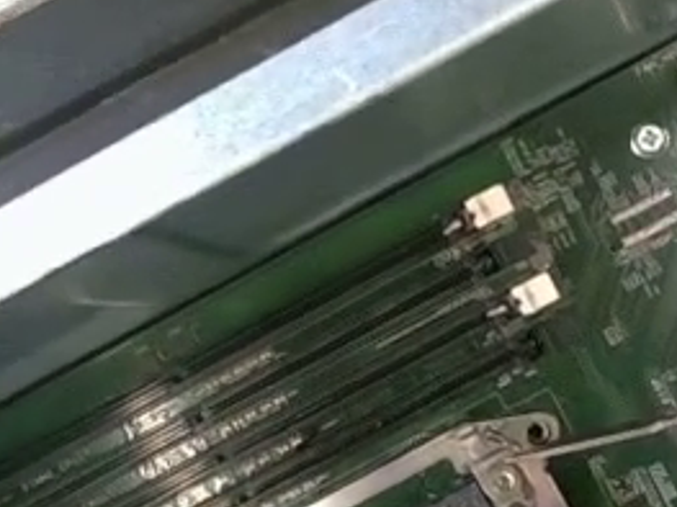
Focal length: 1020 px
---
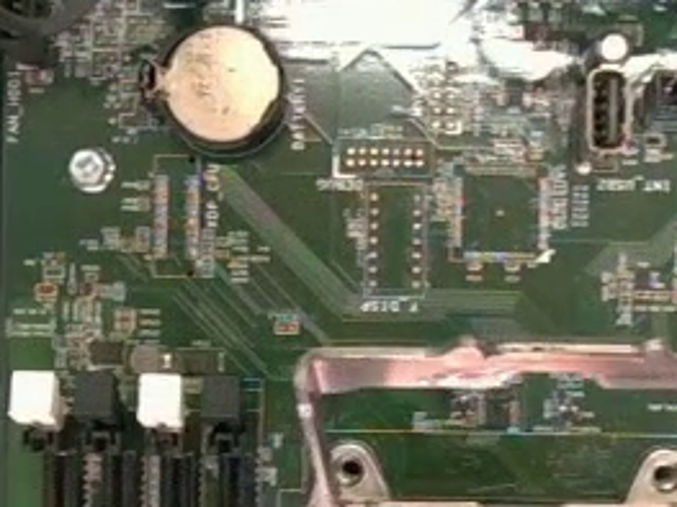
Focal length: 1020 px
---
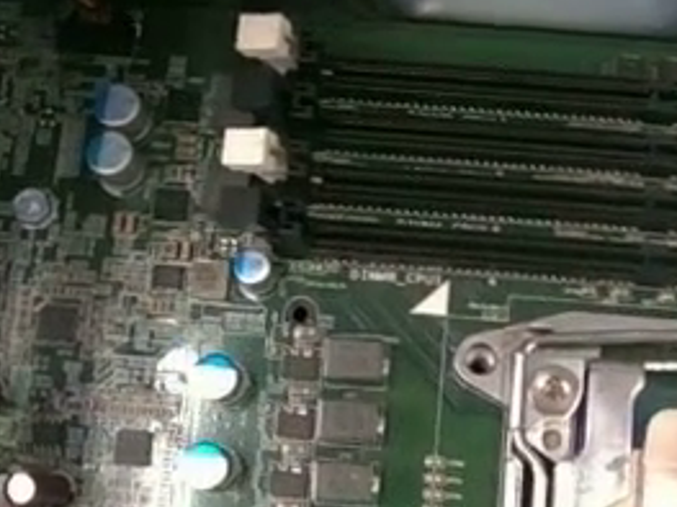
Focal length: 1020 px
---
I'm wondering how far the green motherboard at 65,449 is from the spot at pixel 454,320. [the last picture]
7.2 centimetres

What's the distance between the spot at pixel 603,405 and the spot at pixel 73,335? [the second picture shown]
9.5 centimetres

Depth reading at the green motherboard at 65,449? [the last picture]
18.1 centimetres

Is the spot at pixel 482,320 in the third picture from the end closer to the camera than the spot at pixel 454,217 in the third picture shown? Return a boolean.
false

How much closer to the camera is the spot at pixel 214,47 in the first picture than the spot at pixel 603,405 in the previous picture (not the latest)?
9.1 centimetres

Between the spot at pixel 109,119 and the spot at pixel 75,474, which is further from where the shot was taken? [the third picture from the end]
the spot at pixel 75,474

